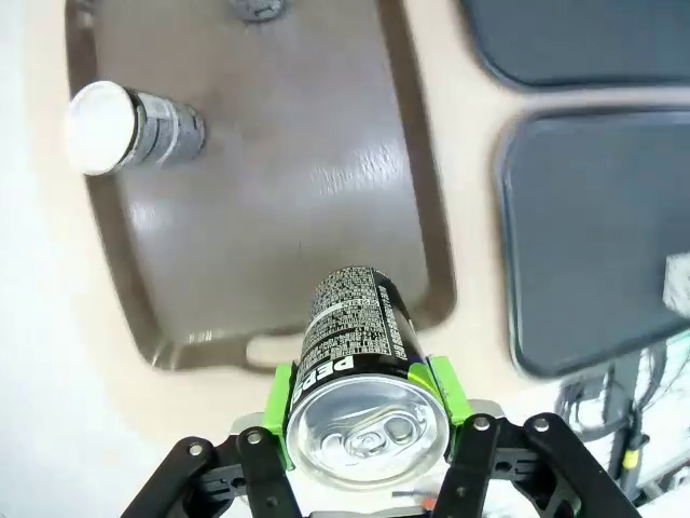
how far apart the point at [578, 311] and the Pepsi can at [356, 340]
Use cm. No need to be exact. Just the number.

31

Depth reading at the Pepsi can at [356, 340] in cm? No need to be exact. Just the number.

13

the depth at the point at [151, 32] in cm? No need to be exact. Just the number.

27

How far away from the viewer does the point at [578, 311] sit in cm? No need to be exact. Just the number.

33

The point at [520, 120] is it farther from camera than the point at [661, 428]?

Nope

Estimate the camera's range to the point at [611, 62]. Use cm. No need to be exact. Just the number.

27

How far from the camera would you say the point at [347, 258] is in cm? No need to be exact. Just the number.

32

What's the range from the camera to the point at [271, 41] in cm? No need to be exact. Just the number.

27

